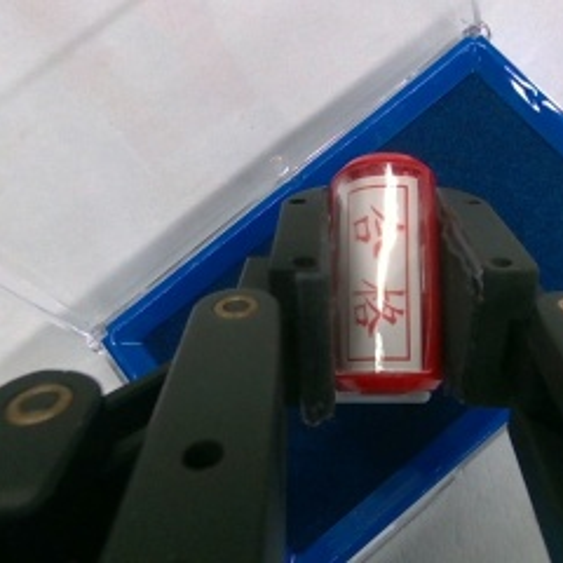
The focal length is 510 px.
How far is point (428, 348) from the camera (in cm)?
9.8
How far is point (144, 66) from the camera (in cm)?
16.7
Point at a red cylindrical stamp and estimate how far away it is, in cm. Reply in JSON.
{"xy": [383, 200], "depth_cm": 10.1}
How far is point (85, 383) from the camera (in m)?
0.066
